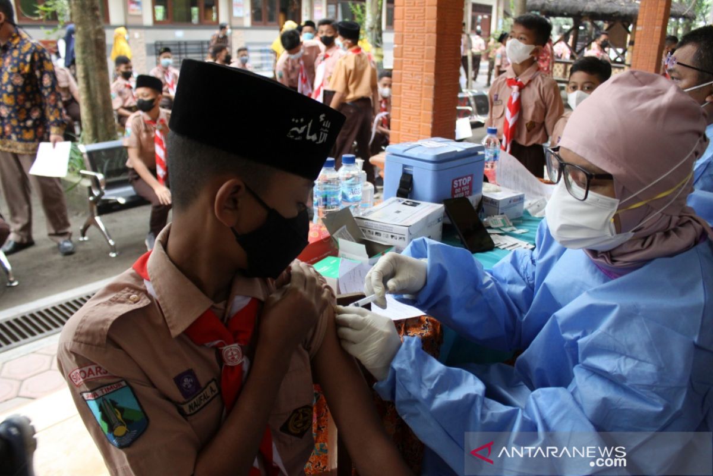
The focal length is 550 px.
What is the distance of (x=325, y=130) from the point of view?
126 centimetres

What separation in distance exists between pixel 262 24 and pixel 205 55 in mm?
2709

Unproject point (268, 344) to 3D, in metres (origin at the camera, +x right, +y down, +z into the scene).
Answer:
(-0.20, 0.24, 1.23)

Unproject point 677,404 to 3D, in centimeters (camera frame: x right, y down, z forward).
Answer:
(69, 36, 119)

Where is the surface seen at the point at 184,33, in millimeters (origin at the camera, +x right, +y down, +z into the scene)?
(-5290, -6277, 16906)

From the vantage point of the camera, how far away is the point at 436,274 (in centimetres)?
171

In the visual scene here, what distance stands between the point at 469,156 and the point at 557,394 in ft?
5.20

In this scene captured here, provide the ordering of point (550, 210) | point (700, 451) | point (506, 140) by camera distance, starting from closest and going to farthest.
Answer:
point (700, 451) < point (550, 210) < point (506, 140)

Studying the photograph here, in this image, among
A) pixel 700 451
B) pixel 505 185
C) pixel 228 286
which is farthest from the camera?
pixel 505 185

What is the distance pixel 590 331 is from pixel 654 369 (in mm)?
194

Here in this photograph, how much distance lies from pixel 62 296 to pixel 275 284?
3203mm

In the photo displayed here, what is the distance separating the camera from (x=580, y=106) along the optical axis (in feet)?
4.72

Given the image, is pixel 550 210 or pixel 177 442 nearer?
pixel 177 442

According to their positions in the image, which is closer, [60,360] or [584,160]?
[60,360]

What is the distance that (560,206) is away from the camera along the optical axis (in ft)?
5.02

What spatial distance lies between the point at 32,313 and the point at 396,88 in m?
3.38

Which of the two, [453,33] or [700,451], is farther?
[453,33]

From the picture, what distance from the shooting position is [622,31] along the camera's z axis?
805 inches

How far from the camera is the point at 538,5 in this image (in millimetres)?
16156

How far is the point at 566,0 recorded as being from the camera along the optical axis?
1658 centimetres

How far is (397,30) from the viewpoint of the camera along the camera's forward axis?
474cm

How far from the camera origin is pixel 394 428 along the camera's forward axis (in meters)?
1.55

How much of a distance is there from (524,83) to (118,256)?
3.73 m
